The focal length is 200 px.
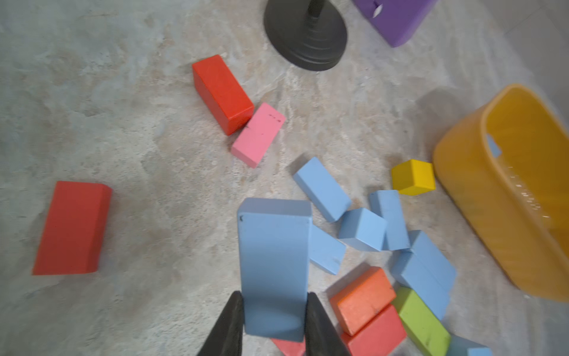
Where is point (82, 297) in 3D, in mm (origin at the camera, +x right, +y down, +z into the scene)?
(-136, 73, 139)

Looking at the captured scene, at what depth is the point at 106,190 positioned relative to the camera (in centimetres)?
15.0

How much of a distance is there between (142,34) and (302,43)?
0.166 meters

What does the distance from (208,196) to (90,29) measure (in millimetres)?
185

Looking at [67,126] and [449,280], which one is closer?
[67,126]

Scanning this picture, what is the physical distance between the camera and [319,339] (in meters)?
0.067

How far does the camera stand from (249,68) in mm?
221

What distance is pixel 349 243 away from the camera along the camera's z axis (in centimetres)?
19.5

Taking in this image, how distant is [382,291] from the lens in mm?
183

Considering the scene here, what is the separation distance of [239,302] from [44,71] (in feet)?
0.787

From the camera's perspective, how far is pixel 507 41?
39.1cm

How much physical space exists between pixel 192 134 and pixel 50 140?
0.104 meters

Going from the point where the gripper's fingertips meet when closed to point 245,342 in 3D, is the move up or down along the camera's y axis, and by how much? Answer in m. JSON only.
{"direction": "down", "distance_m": 0.066}

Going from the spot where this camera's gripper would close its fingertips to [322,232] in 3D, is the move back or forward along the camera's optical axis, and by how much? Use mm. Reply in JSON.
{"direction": "forward", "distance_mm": 87}

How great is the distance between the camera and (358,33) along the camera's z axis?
283 mm

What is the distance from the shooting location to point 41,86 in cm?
16.4

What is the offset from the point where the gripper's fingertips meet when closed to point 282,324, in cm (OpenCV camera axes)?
(0.2, 0.7, -0.7)

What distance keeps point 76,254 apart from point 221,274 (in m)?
0.097

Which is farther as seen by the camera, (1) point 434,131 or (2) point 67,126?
(1) point 434,131

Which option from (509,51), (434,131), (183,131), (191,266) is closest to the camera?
(191,266)

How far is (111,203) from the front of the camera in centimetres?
15.7

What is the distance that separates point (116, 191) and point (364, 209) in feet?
0.693

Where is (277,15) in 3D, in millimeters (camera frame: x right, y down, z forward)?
(1, -184, 231)

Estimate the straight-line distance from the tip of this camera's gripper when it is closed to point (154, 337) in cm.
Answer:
11.4

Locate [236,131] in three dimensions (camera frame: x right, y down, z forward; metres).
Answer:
(-0.040, -0.050, 0.198)

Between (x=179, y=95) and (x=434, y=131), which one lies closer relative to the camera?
(x=179, y=95)

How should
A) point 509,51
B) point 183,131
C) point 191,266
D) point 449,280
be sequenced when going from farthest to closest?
point 509,51 > point 449,280 > point 183,131 > point 191,266
